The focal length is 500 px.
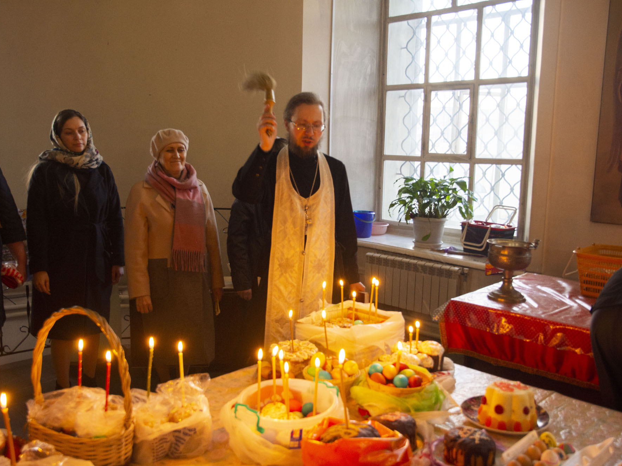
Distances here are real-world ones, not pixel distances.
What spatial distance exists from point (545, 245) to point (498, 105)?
1.24m

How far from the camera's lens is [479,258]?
360 centimetres

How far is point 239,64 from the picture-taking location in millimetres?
4034

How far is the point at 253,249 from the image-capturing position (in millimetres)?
2417

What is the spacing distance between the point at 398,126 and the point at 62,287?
312cm

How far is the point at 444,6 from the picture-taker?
4178mm

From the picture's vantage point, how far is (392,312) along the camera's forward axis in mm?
1789

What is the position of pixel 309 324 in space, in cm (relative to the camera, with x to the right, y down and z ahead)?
(-1, 31, 171)

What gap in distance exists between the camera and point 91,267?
2653 millimetres

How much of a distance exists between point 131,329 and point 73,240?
59 centimetres

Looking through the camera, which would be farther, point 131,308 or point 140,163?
point 140,163

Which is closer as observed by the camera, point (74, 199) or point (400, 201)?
point (74, 199)

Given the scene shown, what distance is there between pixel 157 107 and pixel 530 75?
9.35ft

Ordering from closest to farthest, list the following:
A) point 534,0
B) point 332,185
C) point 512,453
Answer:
1. point 512,453
2. point 332,185
3. point 534,0

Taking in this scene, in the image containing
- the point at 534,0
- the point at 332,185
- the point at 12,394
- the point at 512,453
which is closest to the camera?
the point at 512,453

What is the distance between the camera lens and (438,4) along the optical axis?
421 centimetres

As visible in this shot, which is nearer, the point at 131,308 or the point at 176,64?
the point at 131,308

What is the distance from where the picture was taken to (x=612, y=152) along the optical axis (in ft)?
10.0

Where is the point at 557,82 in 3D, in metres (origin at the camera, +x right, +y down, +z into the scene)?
(1.61, -0.98, 3.25)

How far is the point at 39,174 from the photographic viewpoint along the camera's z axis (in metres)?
2.56

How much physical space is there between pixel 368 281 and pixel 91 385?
220cm

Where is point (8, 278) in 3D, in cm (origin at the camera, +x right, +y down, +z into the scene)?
(-148, 22, 249)

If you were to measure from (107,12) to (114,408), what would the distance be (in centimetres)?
340
